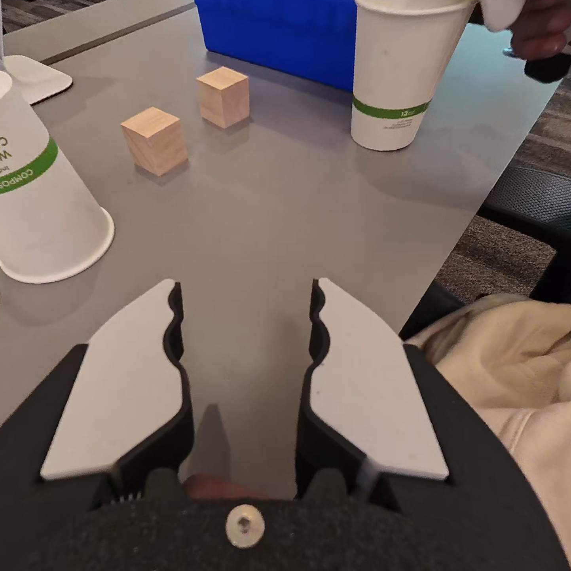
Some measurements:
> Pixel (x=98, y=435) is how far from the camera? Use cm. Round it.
Close to 6 cm.
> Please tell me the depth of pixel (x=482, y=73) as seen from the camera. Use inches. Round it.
17 in, roughly.
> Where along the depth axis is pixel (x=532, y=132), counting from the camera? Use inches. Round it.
It's 70 in away.
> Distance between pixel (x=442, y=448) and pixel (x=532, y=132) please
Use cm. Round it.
Somewhere around 222 cm.
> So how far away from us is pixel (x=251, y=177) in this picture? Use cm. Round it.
About 30 cm from the camera.
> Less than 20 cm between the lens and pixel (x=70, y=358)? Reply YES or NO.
YES
